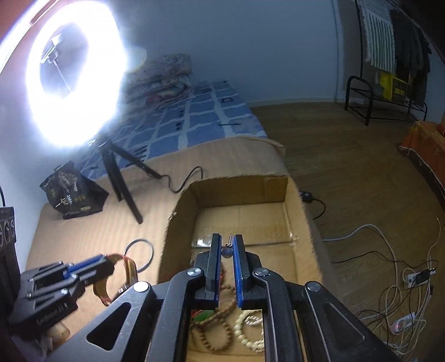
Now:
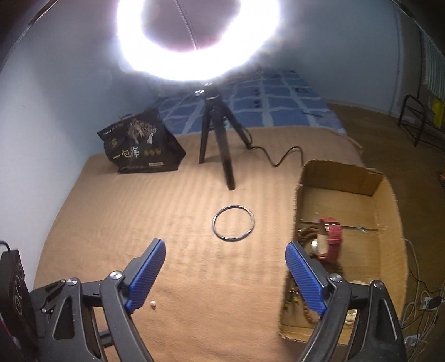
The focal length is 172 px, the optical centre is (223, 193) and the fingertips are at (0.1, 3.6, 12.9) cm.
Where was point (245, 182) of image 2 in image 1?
[150, 213]
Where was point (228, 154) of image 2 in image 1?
[128, 191]
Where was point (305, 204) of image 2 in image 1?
[198, 228]
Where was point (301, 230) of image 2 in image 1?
[193, 256]
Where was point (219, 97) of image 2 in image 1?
[107, 142]
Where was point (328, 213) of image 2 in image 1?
[223, 233]
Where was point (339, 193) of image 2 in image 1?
[239, 207]
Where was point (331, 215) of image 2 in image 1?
[227, 235]
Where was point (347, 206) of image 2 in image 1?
[250, 220]
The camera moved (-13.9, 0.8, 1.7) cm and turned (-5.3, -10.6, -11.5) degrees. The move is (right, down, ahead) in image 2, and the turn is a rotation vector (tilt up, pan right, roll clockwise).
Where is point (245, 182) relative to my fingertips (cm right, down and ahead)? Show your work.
Same point in image 1: (150, 213)
Lens distortion: too large to triangulate
Depth ~ 34.6 cm
Right of the camera = (x - centre x) * depth / focal length = (245 - 223) * 34.6 / 172 = 4.4 cm
Down from the camera = (y - centre y) * depth / focal length = (182 - 193) * 34.6 / 172 = -2.2 cm
Offset = (right, down, depth) - fingertips = (4.4, -2.2, 34.6) - (0.1, 3.6, 12.9) = (4.3, -5.8, 21.7) cm
Between the fingers? no
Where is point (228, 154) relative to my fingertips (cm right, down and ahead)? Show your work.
Same point in image 1: (128, 191)
Lens distortion: too large to triangulate
Depth ~ 32.2 cm
Right of the camera = (x - centre x) * depth / focal length = (228 - 223) * 32.2 / 172 = 0.9 cm
Down from the camera = (y - centre y) * depth / focal length = (154 - 193) * 32.2 / 172 = -7.3 cm
Offset = (right, down, depth) - fingertips = (0.9, -7.3, 32.2) - (0.1, 3.6, 12.9) = (0.8, -10.9, 19.3) cm
Between the fingers? no
